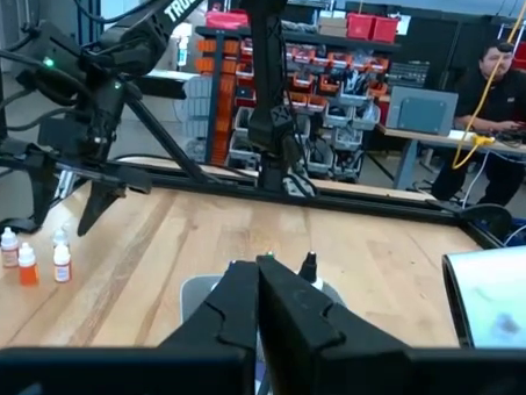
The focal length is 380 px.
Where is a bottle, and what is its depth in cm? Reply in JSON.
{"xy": [9, 239], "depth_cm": 44.1}
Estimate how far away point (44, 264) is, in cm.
46.5
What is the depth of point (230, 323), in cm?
6.6
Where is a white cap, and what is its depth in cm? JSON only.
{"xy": [27, 259], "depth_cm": 41.4}
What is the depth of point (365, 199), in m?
0.76
